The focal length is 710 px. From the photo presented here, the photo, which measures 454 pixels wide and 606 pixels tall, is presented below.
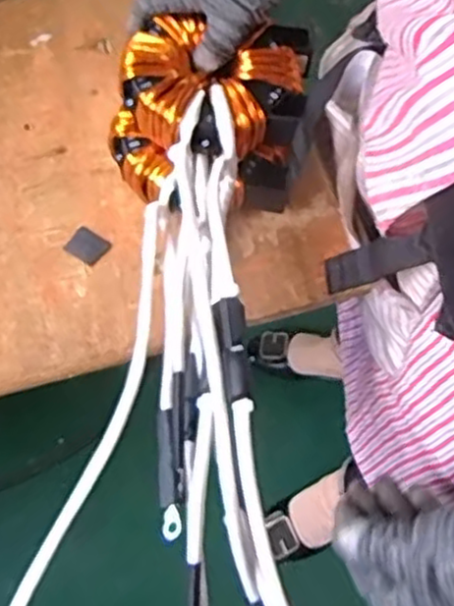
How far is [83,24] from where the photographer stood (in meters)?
0.647

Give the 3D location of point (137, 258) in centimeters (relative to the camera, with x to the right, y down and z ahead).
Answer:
(-6.9, -3.8, 56.6)

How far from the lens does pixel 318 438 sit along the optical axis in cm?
122.3

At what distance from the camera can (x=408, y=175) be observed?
0.246m

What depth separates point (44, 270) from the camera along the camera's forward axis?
1.815 ft

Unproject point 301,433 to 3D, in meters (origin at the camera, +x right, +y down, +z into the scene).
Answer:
(0.127, 0.204, 1.230)

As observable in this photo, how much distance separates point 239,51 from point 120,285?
0.200 metres

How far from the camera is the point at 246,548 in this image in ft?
1.576

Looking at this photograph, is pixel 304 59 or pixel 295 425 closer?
pixel 304 59

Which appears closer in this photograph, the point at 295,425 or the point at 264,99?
the point at 264,99

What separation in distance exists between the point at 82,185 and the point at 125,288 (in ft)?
0.320

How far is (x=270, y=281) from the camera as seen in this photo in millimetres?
563

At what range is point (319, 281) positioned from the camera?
0.561m

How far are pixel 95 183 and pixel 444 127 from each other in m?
0.412

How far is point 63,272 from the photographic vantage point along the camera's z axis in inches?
21.87

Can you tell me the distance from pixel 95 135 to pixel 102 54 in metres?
0.091

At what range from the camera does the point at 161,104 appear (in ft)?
1.602

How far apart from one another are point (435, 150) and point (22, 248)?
404 mm

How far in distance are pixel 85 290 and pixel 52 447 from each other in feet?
2.409

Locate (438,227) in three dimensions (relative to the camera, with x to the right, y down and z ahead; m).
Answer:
(0.078, -0.028, 0.253)
